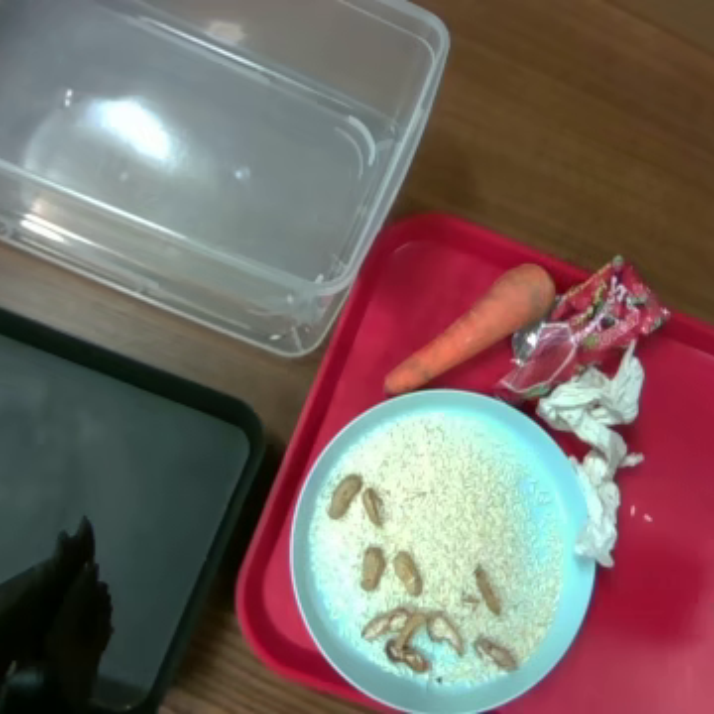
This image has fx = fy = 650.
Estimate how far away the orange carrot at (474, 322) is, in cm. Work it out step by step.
Physical size: about 11.8 cm
Edge pixels: (392, 369), (551, 279)
Apparent size = sqrt((551 - 392)^2 + (369 - 279)^2) = 183 px
Depth = focal length * physical size / apparent size = 650 * 11.8 / 183 = 41.9 cm
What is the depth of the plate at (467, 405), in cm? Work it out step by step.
Physical size: about 17.4 cm
Edge pixels: (291, 573), (576, 533)
Apparent size = sqrt((576 - 291)^2 + (573 - 533)^2) = 288 px
Depth = focal length * physical size / apparent size = 650 * 17.4 / 288 = 39.3 cm
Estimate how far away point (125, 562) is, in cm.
35.7
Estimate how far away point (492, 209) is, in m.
0.47
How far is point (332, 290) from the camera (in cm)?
31.4
